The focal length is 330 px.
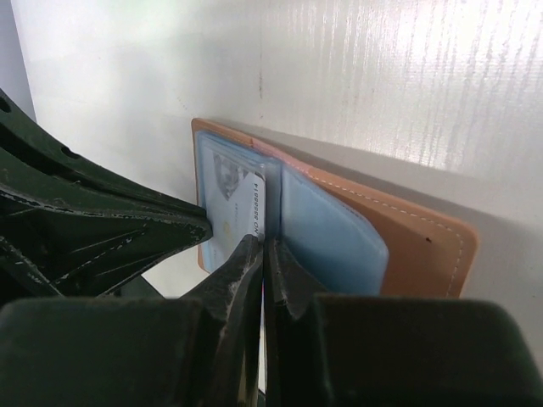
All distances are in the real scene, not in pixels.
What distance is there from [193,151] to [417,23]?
141 millimetres

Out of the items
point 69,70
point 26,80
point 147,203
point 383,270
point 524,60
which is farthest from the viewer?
point 26,80

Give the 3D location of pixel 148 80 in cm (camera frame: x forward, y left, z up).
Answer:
(22.4, 8.3, 8.3)

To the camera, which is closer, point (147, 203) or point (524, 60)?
point (524, 60)

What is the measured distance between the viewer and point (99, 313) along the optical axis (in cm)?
3.3

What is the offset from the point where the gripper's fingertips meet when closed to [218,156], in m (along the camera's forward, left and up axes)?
(0.012, 0.023, 0.041)

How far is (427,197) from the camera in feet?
0.361

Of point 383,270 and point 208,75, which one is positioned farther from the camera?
point 208,75

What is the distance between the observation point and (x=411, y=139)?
11.0 cm

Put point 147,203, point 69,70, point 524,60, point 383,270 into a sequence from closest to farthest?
point 524,60 < point 383,270 < point 147,203 < point 69,70

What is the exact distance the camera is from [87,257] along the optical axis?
0.160 m

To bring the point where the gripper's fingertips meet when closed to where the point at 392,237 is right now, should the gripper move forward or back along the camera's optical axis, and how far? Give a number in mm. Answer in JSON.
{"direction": "back", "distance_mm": 39}

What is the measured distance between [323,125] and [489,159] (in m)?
0.059

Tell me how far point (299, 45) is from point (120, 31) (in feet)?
0.565

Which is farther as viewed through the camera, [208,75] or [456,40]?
[208,75]

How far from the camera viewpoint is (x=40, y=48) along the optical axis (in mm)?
413

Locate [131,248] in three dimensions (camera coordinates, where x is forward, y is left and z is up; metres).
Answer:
(0.169, 0.071, -0.024)

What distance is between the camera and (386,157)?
0.117m

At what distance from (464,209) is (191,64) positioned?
6.13 inches

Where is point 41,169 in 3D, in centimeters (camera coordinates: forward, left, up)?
(14.3, 9.9, 1.4)

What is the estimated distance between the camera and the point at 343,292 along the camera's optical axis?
122 millimetres

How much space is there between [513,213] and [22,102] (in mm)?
726

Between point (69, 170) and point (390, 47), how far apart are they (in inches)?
5.52

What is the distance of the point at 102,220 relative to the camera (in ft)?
0.503

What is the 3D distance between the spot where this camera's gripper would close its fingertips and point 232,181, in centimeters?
3.3

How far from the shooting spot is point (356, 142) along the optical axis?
124 millimetres

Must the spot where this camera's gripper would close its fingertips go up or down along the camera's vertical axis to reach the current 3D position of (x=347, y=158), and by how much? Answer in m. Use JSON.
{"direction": "up", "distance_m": 0.035}
